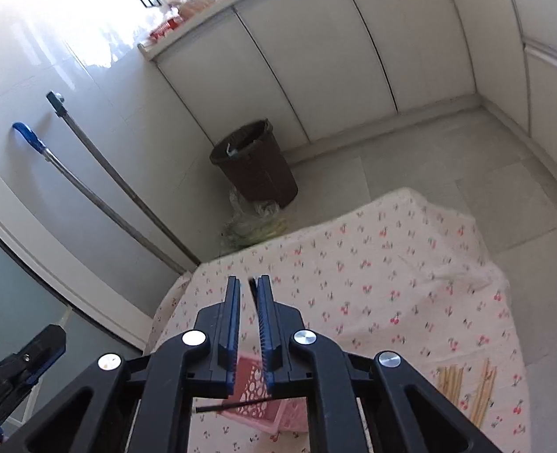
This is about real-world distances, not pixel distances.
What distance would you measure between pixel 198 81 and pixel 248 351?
0.995 metres

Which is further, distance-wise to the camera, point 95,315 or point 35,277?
point 95,315

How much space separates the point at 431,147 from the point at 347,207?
42.3cm

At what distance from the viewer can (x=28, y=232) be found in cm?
31.5

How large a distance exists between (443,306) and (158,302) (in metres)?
0.682

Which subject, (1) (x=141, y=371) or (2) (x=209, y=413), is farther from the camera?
(2) (x=209, y=413)

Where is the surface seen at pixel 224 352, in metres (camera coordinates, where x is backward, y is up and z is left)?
(-0.073, -0.037, 0.015)

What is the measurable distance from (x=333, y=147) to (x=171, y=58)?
777 mm

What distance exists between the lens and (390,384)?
0.189ft

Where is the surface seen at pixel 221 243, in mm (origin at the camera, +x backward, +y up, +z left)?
(-1040, -67, 222)

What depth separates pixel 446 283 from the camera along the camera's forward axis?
0.309 m

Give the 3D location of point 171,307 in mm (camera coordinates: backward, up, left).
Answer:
(-574, -189, 242)

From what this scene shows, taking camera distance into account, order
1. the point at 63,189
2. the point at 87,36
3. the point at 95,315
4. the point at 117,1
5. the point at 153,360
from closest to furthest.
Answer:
1. the point at 153,360
2. the point at 95,315
3. the point at 63,189
4. the point at 87,36
5. the point at 117,1

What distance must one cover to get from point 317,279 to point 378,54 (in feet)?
2.838

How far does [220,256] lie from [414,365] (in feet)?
2.751

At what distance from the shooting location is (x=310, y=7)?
0.709m

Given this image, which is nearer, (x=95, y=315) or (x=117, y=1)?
(x=95, y=315)

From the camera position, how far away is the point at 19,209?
30.4 centimetres

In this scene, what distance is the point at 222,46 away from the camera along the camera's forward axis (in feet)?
2.746

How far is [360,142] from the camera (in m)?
1.102

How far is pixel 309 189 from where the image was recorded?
1060 millimetres

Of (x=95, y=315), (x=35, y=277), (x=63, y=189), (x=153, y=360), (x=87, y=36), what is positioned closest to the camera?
(x=153, y=360)

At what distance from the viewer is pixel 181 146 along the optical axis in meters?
0.958
